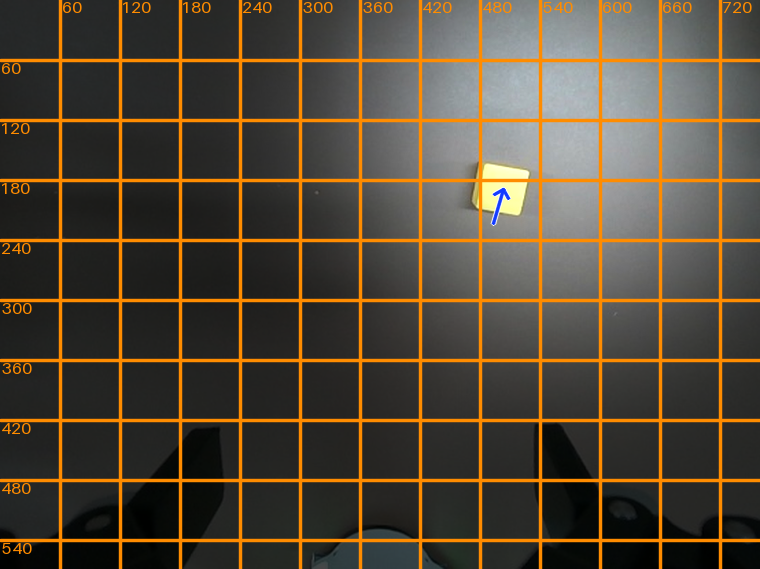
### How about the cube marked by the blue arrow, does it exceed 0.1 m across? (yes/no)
no

